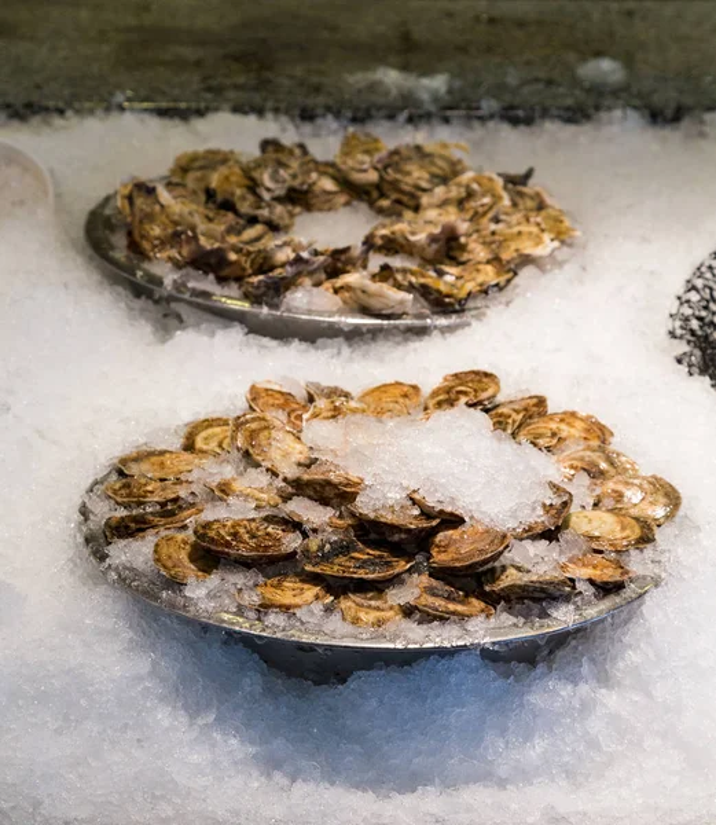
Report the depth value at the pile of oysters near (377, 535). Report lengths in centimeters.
112.7 centimetres.
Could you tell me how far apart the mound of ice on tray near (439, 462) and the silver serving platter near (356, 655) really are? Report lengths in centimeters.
17.6 centimetres.
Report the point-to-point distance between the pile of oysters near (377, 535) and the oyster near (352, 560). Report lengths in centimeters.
3.4 centimetres.
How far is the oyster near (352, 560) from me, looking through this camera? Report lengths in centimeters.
110.5 centimetres.
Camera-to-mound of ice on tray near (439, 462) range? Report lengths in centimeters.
117.6 centimetres.
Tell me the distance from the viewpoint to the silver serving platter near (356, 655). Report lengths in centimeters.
108.8 centimetres.
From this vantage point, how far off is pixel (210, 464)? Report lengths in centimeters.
121.9 centimetres.
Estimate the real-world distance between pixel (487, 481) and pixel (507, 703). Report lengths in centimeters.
17.0 centimetres.
